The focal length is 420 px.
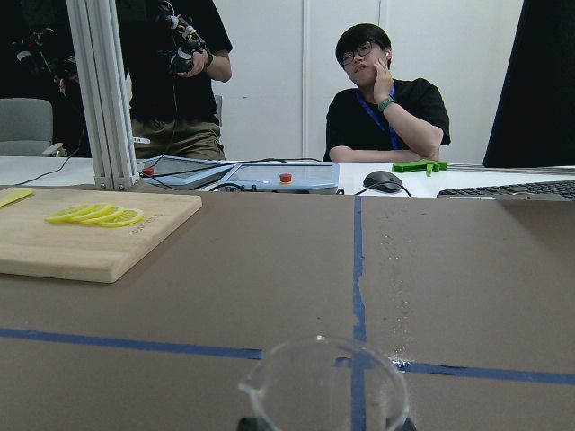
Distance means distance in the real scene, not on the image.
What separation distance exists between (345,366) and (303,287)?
0.388 feet

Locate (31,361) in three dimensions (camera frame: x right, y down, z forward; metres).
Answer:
(-0.188, 0.108, 0.303)

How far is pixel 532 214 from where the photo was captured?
0.58 m

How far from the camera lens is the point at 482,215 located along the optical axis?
0.58 metres

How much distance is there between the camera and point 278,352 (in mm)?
306

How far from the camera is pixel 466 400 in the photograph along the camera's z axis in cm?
26.3

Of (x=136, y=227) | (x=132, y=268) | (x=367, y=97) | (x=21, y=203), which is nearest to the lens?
(x=132, y=268)

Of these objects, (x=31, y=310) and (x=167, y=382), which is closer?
(x=167, y=382)

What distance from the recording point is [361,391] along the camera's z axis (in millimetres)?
265

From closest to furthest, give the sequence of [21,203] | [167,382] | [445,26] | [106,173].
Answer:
1. [167,382]
2. [21,203]
3. [106,173]
4. [445,26]

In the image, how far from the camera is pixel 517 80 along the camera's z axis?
2.052 feet

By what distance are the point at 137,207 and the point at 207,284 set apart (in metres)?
0.22

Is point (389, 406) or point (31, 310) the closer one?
point (389, 406)

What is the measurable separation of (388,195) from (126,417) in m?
0.84

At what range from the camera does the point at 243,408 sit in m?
0.26

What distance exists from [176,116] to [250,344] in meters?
1.51

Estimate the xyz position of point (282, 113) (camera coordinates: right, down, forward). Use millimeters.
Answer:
(-36, -609, 2516)

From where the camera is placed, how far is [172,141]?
5.428 feet

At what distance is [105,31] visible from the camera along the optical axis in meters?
0.61

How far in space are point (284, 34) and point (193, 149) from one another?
111.2 centimetres

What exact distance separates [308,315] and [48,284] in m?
0.26

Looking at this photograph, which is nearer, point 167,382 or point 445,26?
point 167,382

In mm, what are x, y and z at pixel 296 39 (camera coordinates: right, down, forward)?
(48, -995, 2370)
